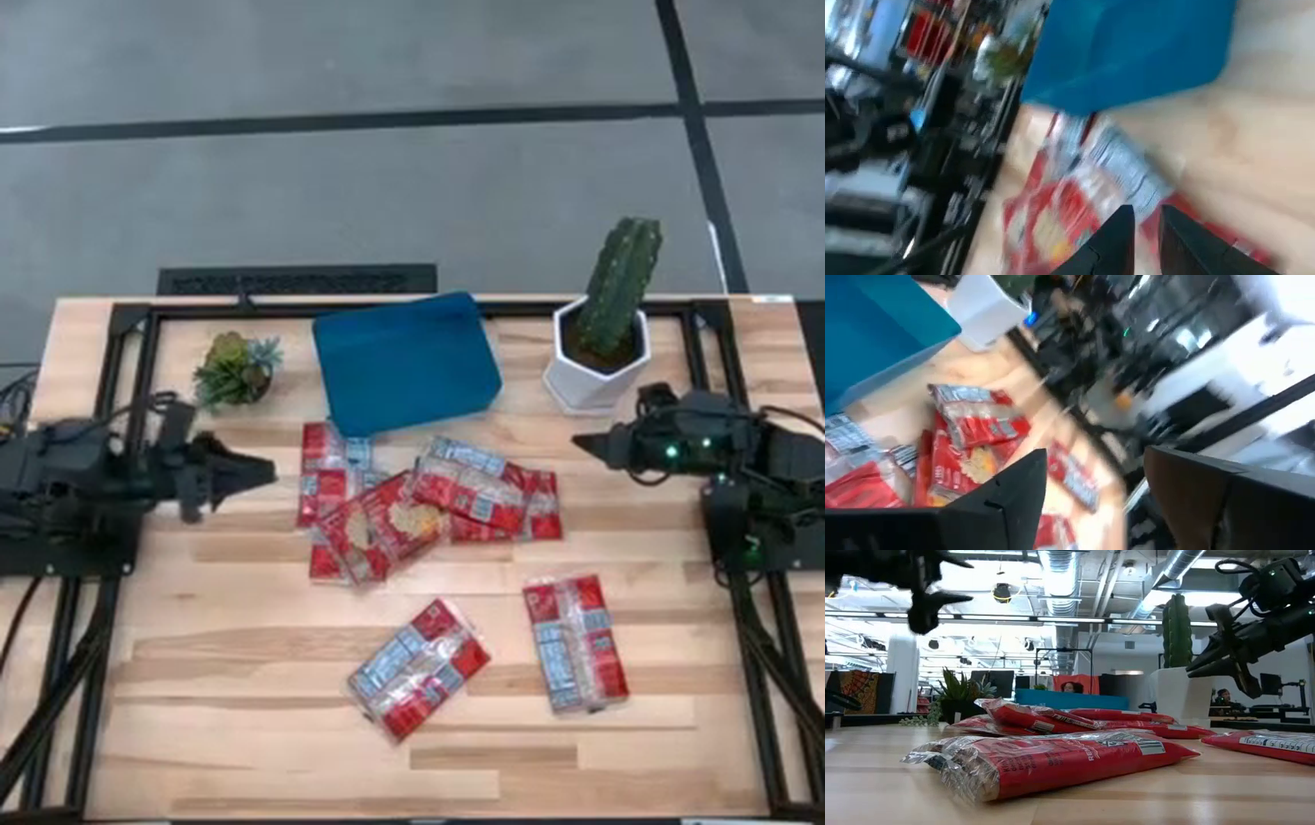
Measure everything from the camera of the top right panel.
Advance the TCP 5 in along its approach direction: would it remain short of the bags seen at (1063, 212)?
Yes.
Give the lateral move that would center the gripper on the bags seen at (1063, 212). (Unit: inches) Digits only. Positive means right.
-2.3
